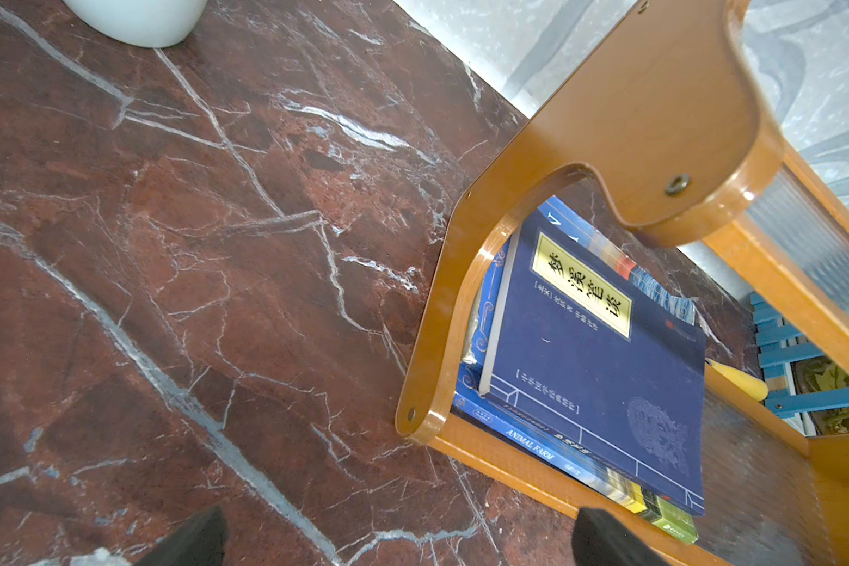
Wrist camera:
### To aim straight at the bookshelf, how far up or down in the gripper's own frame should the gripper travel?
3.5 inches up.

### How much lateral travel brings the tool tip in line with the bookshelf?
3.5 inches right.

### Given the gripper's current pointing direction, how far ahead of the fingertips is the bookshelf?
3.1 inches.

